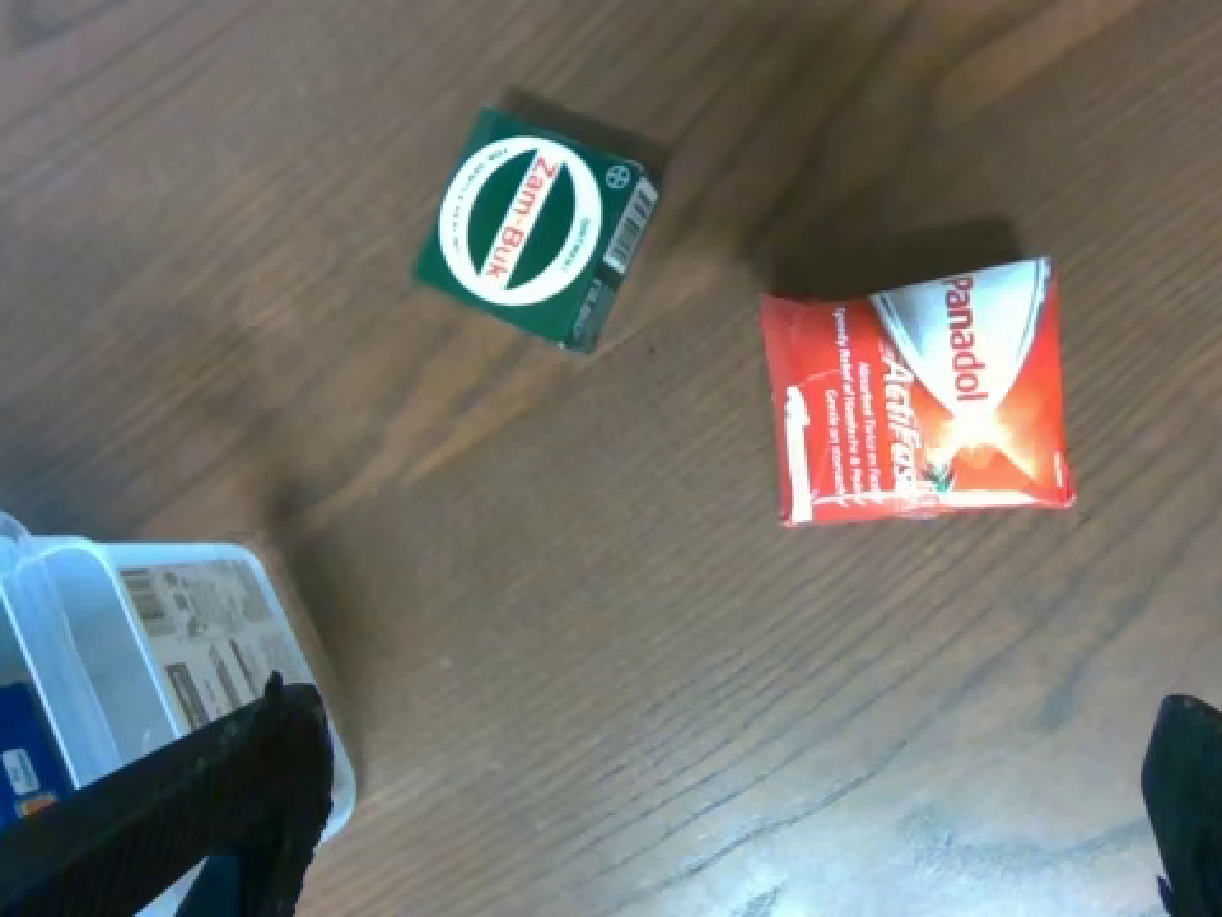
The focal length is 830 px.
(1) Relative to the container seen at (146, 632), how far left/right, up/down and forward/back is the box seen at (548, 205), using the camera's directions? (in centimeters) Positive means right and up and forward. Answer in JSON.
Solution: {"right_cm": 11.4, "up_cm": 13.3, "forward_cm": 2.2}
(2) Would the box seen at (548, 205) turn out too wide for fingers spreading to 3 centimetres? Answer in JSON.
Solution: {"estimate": true}
